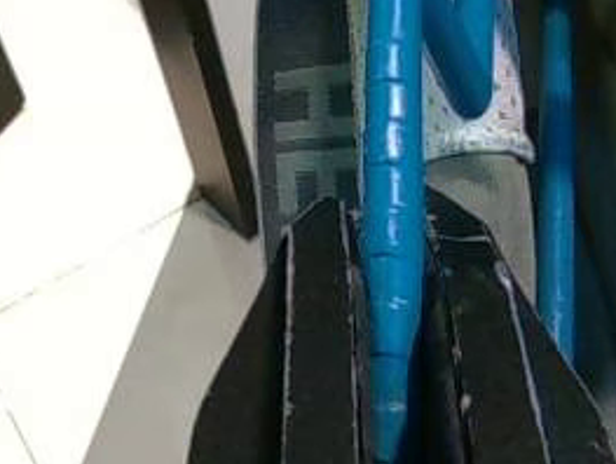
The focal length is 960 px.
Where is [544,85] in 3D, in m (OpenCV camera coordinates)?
(0.039, -0.024, 0.154)

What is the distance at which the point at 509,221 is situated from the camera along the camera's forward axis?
4.87 inches

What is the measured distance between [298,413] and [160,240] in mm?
1289

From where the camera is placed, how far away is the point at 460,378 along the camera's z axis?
0.076 meters

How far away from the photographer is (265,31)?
0.466 ft

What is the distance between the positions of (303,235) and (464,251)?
0.049 feet

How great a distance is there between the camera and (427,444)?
0.079 metres

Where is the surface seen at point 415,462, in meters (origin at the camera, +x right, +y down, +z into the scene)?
(0.009, 0.018, 0.080)

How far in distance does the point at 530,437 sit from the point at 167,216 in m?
1.319

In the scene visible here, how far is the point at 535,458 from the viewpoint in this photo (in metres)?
0.071

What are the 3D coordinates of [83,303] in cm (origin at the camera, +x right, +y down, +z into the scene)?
(-29.9, 9.1, 127.8)

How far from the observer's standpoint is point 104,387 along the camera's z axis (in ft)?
3.859

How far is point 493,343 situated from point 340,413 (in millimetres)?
15

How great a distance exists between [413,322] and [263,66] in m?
0.072

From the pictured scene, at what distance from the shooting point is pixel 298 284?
0.267 ft

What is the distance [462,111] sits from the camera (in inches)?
4.61

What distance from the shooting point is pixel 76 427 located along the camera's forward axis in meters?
1.142
